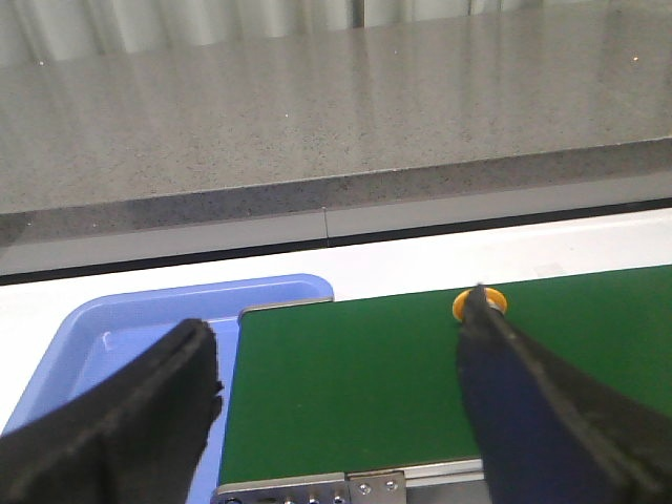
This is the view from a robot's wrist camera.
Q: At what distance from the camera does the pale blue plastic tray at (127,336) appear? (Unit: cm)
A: 52 cm
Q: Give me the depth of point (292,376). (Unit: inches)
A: 15 in
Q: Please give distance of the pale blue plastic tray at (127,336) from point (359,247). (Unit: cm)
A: 27 cm
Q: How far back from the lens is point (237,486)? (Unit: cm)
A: 31 cm
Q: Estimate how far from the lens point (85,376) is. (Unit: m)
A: 0.48 m
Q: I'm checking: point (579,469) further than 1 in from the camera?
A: yes
